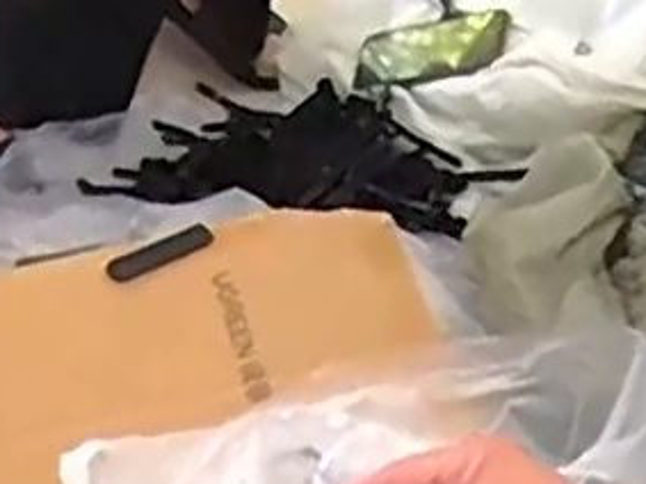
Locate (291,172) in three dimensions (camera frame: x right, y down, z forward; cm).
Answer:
(-2.9, -6.4, 117.2)

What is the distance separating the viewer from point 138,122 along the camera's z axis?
122.3 centimetres

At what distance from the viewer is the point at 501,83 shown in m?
1.11

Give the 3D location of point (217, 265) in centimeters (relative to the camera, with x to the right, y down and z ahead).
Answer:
(-5.8, 1.3, 71.5)

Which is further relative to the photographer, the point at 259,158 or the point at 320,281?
the point at 259,158

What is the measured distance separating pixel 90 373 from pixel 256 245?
123mm

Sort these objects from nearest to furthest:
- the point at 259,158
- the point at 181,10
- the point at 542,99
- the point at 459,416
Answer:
the point at 459,416 < the point at 542,99 < the point at 259,158 < the point at 181,10

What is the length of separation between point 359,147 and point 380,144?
0.02 m

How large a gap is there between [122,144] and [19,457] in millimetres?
620

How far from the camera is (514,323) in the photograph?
0.83 meters

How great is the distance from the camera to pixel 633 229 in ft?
3.09

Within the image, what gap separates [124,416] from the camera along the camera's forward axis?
646 mm

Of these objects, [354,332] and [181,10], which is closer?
[354,332]

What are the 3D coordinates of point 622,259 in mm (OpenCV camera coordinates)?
(223, 13, 938)

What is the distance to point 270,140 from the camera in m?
1.19

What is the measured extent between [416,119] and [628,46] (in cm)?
20.7

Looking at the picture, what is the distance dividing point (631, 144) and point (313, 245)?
406mm

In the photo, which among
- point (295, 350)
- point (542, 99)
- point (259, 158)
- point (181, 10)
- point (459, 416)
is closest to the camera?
point (459, 416)

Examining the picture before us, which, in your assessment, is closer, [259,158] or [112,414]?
[112,414]

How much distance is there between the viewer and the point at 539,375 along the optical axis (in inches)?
23.83

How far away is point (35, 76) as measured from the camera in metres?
1.23

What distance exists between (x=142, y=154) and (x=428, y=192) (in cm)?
28.0

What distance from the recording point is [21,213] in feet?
3.86
